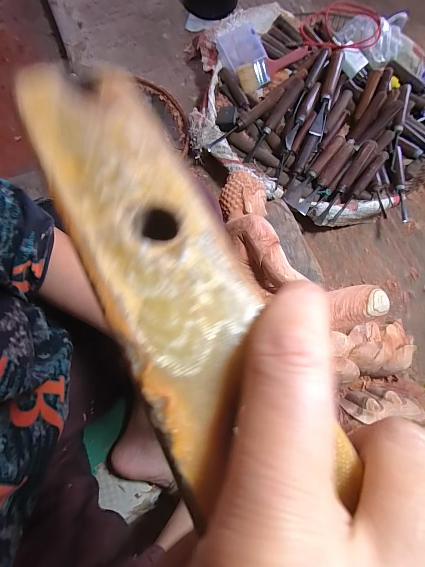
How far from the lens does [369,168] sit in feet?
1.67

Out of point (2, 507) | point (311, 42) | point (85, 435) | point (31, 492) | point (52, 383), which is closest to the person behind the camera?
point (2, 507)

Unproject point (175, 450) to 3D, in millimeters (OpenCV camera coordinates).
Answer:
(-8, 36, 59)

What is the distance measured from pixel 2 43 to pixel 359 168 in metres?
1.00

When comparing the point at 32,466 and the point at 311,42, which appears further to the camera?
the point at 311,42

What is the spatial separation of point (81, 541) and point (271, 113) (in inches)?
26.67

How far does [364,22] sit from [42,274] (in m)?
0.83

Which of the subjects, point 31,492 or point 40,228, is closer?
point 31,492

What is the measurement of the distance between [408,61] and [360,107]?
206 mm

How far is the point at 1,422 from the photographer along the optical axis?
0.755ft

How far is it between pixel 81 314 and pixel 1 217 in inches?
4.50

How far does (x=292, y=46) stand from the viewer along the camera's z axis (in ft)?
1.95

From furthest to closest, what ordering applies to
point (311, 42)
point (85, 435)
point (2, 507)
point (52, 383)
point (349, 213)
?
1. point (311, 42)
2. point (349, 213)
3. point (85, 435)
4. point (52, 383)
5. point (2, 507)

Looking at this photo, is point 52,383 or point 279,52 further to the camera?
point 279,52

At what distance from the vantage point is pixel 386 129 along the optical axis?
21.44 inches

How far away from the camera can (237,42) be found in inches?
22.70

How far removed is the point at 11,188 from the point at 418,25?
3.374 ft

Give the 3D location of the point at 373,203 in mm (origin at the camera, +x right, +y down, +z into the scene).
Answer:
(292, -145, 502)

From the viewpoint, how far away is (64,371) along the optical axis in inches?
12.36

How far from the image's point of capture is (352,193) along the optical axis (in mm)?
496

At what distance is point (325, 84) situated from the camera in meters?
0.54

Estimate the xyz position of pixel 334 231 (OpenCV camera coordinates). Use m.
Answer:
(0.245, -0.105, 0.558)

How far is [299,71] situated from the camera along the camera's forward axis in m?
0.58
